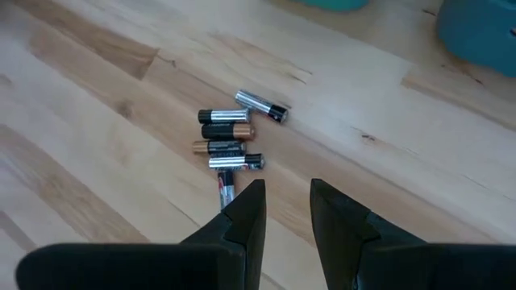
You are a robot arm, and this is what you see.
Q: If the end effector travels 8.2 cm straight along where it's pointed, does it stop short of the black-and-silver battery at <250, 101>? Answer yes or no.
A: Yes.
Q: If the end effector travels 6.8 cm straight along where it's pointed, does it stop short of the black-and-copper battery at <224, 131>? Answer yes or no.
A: Yes.
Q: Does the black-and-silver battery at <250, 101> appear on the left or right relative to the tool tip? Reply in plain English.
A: To line up with the black-and-silver battery at <250, 101>, the gripper must shift left.
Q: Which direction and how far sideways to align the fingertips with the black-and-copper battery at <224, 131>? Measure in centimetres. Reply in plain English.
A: Laterally, the black-and-copper battery at <224, 131> lies away from the gripper tips by 4.5 cm left.
